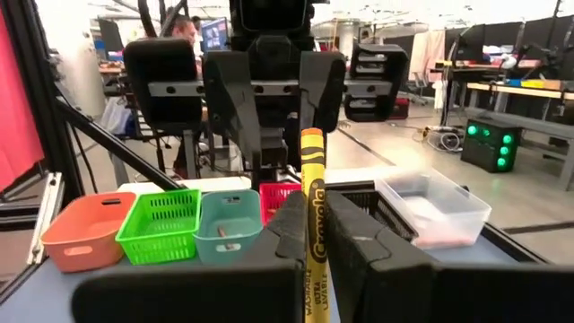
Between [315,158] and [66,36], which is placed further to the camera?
[66,36]

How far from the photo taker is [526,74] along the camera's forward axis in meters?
3.051

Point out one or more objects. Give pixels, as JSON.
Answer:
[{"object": "yellow paper-wrapped crayon", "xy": [311, 211]}]

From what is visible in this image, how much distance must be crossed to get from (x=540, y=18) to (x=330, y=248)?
457.7 cm

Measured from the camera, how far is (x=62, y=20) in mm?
3680

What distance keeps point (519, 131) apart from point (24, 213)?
3709 millimetres

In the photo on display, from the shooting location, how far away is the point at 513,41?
11.381ft

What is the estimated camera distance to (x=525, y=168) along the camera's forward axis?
3085mm

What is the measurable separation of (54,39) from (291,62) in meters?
4.836

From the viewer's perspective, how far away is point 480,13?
3.911m

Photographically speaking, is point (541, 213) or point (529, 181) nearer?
point (541, 213)

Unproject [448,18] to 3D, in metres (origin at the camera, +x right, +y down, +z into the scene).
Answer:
(2.357, -2.055, 4.199)

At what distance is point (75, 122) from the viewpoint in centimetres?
48.9

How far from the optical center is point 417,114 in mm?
5349

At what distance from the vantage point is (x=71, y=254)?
1.320 feet

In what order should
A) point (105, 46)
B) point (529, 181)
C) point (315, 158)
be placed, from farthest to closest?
point (105, 46), point (529, 181), point (315, 158)

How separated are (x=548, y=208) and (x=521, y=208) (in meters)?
0.204

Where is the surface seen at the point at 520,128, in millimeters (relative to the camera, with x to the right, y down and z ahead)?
(2343, -314, 2894)
